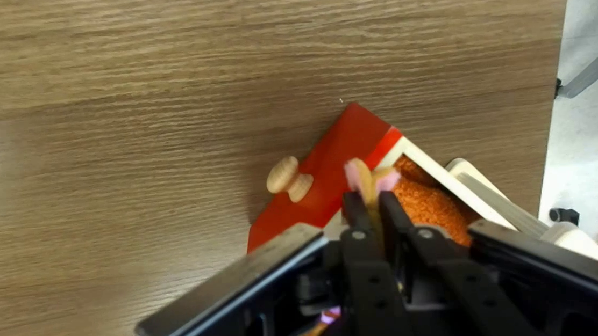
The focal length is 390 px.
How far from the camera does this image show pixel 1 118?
0.811 ft

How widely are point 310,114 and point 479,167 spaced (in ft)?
0.448

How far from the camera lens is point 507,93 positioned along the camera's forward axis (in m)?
0.276

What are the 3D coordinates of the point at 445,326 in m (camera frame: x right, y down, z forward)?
(0.034, 0.037, 0.090)

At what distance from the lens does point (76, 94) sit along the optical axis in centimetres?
24.6

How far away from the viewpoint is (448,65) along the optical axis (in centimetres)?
26.5

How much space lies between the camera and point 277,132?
269 mm

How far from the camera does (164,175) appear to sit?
0.889 feet

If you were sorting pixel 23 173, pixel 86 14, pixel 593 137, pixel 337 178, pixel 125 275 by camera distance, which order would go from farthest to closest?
pixel 593 137 → pixel 125 275 → pixel 23 173 → pixel 86 14 → pixel 337 178

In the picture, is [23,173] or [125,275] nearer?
[23,173]

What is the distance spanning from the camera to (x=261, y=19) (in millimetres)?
243

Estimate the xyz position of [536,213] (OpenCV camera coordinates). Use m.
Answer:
(0.193, 0.037, 0.315)

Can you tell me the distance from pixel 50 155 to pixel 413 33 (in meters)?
0.247

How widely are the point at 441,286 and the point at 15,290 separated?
0.312m

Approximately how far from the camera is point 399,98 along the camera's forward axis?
0.884 ft

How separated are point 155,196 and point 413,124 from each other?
0.187 meters

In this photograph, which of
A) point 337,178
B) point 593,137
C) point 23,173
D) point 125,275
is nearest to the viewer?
point 337,178

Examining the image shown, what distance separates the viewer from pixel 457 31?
259mm

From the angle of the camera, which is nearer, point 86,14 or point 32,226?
point 86,14

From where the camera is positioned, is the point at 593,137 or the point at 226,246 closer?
the point at 226,246

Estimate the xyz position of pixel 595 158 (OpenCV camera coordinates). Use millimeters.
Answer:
(912, -31, 1195)

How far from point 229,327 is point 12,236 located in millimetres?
258

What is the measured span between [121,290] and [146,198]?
80mm
